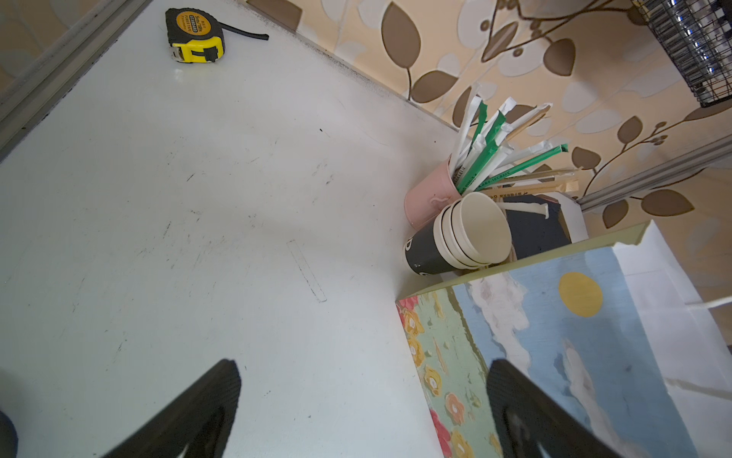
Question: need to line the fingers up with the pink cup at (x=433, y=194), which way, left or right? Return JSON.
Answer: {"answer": "right"}

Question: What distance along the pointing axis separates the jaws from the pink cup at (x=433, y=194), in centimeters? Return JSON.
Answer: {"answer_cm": 31.1}

